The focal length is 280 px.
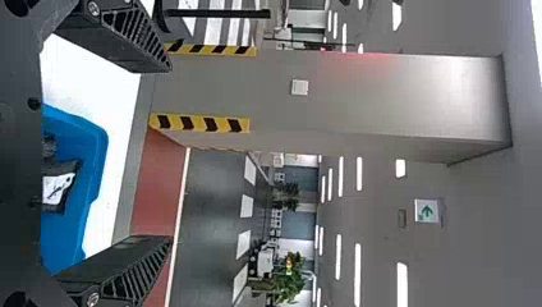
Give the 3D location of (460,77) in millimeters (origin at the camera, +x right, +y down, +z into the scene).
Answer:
(1407, -568, 2089)

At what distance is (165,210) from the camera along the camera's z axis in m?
2.715

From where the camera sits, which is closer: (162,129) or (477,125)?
(477,125)

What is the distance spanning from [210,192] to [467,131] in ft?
10.711

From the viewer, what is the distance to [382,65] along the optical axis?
7.046ft

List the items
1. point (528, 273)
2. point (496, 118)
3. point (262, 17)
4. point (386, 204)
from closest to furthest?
point (528, 273) < point (496, 118) < point (262, 17) < point (386, 204)

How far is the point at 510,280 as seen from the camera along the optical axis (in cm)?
189.4

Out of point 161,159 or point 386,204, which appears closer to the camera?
point 161,159

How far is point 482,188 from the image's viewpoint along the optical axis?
2230 millimetres

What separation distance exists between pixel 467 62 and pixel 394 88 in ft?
2.008

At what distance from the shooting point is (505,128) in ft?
6.490

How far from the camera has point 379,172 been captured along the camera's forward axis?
4948mm

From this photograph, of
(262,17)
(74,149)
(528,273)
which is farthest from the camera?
(262,17)

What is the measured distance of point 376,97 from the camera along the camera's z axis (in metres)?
2.089

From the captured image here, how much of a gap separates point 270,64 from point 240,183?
4.430 meters

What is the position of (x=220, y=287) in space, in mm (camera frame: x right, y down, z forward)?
(-1002, 2467, 5050)

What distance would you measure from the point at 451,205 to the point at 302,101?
1.808 meters

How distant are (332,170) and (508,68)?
7.691 metres

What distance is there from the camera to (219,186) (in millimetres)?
4579

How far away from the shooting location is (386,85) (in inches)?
83.01

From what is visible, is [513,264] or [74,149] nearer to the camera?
[74,149]

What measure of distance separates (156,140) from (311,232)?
36.313 feet

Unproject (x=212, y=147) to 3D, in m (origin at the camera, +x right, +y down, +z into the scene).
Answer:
(-0.640, -0.046, 2.847)
